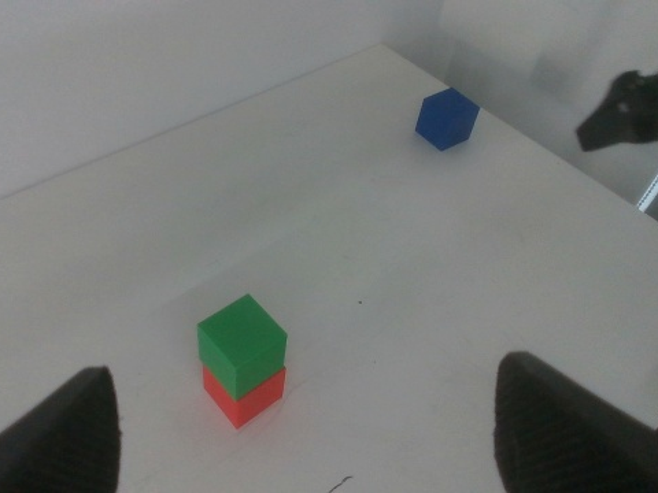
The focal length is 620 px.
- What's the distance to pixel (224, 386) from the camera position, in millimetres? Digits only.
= 497
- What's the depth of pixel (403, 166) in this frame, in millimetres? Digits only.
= 810
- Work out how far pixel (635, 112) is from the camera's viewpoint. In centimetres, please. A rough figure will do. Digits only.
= 44
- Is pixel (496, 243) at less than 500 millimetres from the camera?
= no
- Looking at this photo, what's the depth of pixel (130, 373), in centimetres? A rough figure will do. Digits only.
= 57
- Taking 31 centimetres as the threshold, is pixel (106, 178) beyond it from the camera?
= yes
